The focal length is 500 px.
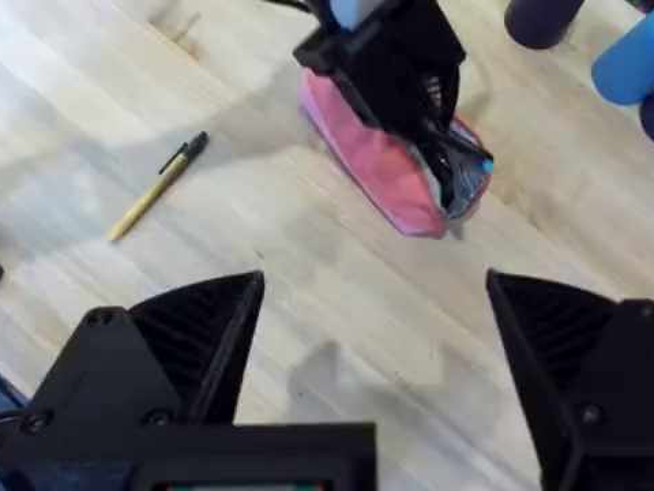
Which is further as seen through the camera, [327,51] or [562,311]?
[327,51]

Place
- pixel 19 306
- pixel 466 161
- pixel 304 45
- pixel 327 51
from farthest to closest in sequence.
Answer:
pixel 19 306, pixel 466 161, pixel 304 45, pixel 327 51

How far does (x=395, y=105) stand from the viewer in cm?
35.5

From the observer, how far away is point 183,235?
526 millimetres

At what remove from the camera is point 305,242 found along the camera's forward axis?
525 mm

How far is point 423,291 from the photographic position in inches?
20.27

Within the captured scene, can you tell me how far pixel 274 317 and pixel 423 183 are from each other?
19.9 centimetres

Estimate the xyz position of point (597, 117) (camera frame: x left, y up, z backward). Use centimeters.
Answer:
(-31.5, 14.9, -55.5)

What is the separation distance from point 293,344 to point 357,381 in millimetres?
74

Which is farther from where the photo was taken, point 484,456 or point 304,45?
point 484,456

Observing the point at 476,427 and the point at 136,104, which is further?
the point at 136,104

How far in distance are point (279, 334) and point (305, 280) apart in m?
0.060

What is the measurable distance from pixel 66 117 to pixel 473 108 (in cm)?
44.2

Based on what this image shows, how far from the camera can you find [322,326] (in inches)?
20.00

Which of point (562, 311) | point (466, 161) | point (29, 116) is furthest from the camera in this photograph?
point (29, 116)

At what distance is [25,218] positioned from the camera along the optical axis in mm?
529

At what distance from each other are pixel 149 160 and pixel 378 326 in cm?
29.7

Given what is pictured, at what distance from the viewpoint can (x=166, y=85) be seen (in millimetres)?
558

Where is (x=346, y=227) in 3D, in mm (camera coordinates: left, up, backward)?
(-21, 20, -528)

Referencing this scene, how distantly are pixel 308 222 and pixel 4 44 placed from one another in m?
0.382

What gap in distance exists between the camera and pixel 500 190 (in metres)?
0.537

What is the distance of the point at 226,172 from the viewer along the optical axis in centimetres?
53.9

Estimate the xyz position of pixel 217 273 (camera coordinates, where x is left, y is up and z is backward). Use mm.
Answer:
(111, -28, -519)
